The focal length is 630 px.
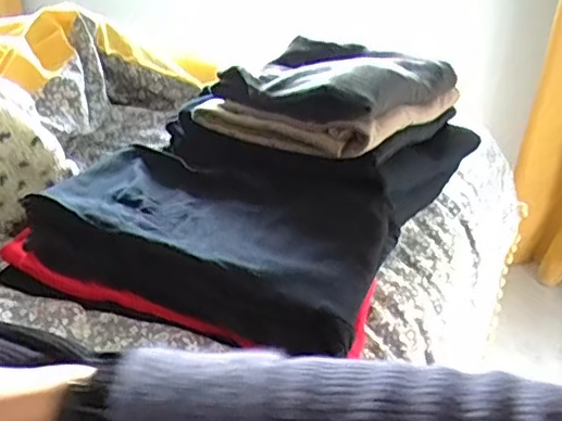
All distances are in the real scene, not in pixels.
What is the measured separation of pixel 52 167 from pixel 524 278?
1.21m

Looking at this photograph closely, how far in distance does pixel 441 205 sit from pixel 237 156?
28.9 centimetres

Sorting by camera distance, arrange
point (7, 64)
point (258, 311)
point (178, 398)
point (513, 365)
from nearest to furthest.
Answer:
1. point (178, 398)
2. point (258, 311)
3. point (7, 64)
4. point (513, 365)

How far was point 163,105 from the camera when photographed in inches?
39.61

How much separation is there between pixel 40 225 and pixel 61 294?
0.06 meters

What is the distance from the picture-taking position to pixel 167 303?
0.52m

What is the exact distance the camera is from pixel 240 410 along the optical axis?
249mm

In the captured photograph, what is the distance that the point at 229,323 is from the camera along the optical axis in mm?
491

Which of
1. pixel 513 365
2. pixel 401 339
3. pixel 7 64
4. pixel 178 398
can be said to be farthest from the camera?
pixel 513 365

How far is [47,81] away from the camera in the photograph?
0.75m

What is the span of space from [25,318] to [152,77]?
50.8 cm

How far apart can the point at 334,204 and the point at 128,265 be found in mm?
185

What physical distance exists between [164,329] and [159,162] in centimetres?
19.5

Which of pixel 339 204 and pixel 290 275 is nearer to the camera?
pixel 290 275

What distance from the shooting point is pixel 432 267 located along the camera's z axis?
66.9 centimetres

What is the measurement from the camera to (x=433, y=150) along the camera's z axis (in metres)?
0.67

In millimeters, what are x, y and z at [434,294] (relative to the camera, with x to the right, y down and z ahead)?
(153, 84, 632)

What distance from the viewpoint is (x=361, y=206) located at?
566mm

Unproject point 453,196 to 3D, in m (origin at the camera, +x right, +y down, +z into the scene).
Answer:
(0.218, -0.017, 0.798)

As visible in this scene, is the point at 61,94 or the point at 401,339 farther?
the point at 61,94

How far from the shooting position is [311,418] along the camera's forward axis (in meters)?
0.24

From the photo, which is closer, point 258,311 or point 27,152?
point 258,311

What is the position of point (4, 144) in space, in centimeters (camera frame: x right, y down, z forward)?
(-26.3, -6.3, 60.7)
